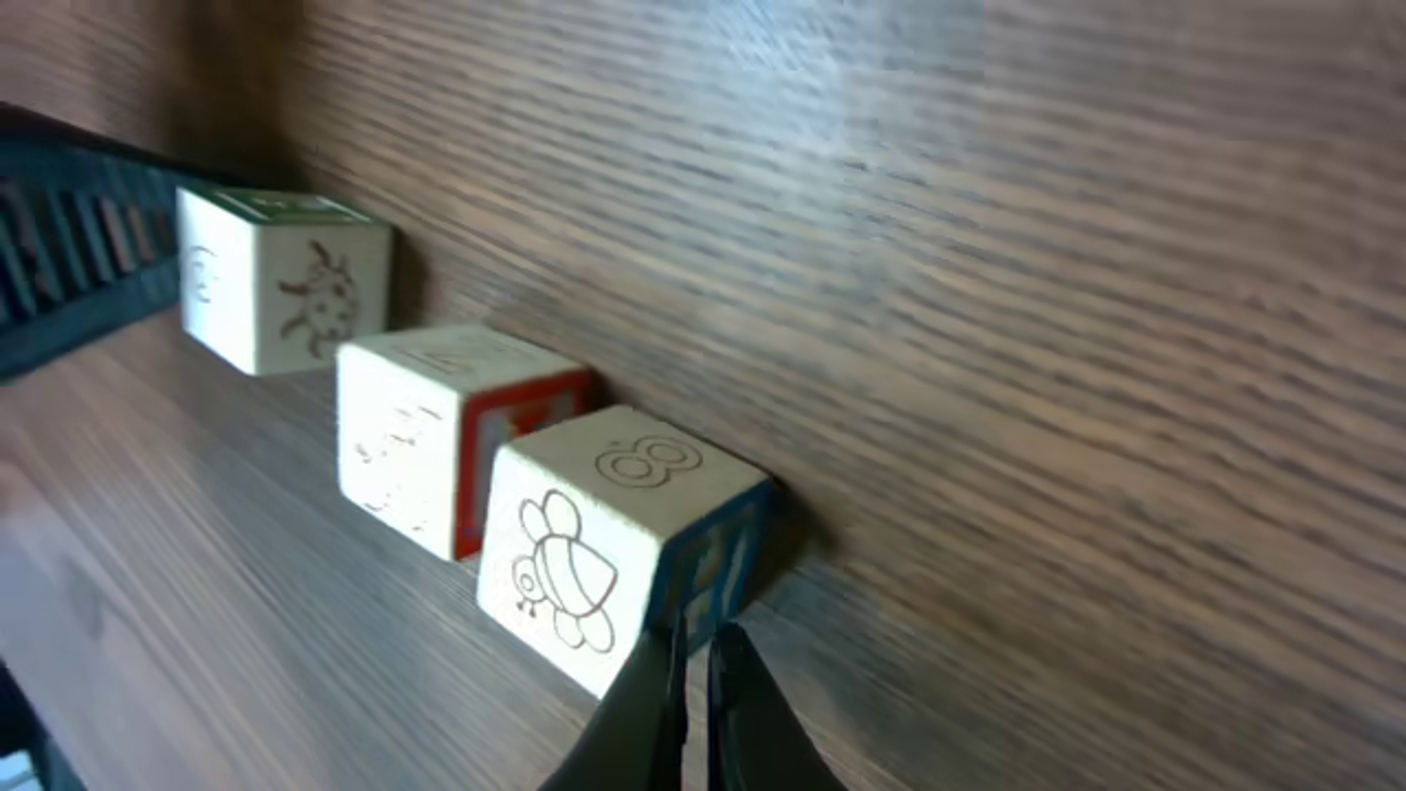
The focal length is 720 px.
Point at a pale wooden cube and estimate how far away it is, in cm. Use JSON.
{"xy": [627, 508], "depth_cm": 9.1}
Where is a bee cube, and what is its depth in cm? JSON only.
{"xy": [286, 253], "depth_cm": 13.3}
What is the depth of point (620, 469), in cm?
10.1
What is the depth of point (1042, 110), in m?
0.082
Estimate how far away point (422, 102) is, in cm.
13.8
